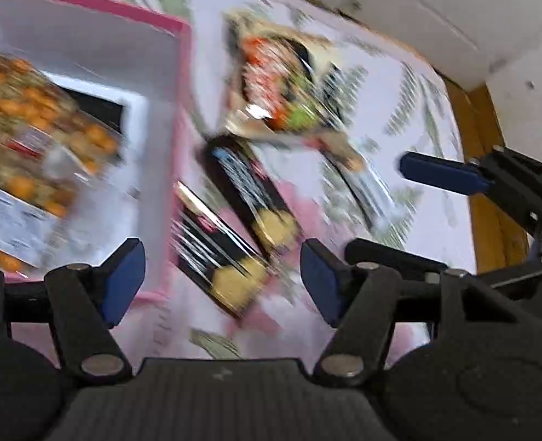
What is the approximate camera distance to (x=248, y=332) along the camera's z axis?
34.0 cm

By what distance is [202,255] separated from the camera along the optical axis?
0.330 meters

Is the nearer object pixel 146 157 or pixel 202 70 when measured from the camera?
pixel 146 157

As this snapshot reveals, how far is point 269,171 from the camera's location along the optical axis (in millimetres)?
405

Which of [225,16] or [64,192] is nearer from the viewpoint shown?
[64,192]

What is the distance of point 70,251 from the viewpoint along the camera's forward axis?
280 millimetres

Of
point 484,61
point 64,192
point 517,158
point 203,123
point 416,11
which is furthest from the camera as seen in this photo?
point 484,61

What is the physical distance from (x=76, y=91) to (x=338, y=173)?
0.936 feet

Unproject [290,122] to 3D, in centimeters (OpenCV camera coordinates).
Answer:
(2.0, -9.4, 39.0)

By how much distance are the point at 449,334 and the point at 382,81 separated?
1.819ft

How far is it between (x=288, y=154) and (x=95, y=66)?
8.36 inches

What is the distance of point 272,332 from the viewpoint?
35.2cm

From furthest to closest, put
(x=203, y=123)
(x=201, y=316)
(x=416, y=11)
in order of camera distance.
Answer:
(x=416, y=11)
(x=203, y=123)
(x=201, y=316)

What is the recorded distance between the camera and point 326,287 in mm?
120

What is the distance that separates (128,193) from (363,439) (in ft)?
0.997

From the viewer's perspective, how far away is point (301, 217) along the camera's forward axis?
0.411m

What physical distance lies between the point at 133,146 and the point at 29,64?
0.114 meters

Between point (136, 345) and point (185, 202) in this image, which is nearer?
point (136, 345)

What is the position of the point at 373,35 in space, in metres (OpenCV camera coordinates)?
(0.176, -0.297, 0.613)

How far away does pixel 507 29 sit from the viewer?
137.6cm

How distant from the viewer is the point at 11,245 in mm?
227

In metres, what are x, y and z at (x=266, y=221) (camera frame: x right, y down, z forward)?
(-0.004, 0.001, 0.361)

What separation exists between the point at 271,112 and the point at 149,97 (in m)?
0.116
